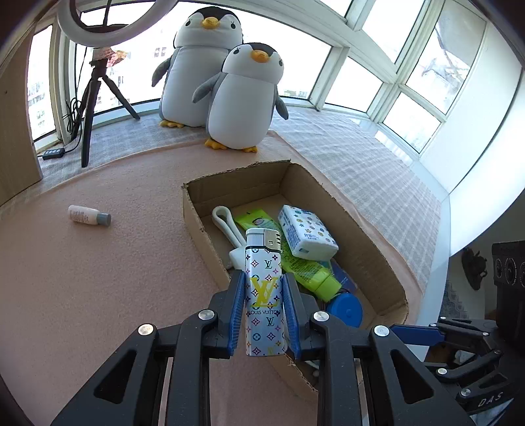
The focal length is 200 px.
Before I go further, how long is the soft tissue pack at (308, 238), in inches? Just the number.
3.4
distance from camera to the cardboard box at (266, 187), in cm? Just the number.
29.5
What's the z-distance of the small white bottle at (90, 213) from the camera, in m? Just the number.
0.188
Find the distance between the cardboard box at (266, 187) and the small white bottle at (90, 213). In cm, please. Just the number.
25.4
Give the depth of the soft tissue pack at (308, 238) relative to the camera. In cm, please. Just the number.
20.9
